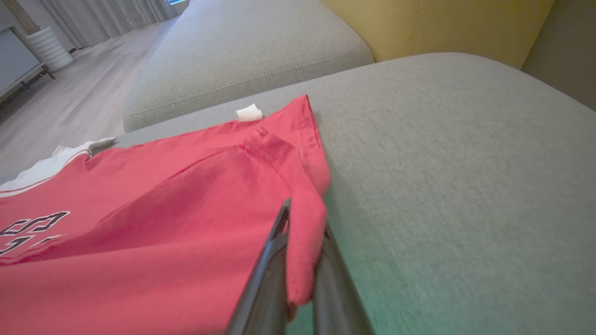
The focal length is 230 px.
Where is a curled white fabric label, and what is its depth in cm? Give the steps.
Position in the image: (249, 114)
Edge pixels: (238, 116), (260, 110)
Size in pixels = sqrt((260 - 238)**2 + (116 - 110)**2) = 23 px
Real size ~ 2.8 cm
Depth = focal length * real size / size in pixels = 230 * 2.8 / 23 = 28.0 cm
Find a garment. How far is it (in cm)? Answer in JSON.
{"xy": [156, 211], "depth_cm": 17.6}
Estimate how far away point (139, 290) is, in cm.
14.0
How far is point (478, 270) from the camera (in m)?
0.127
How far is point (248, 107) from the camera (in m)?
0.285
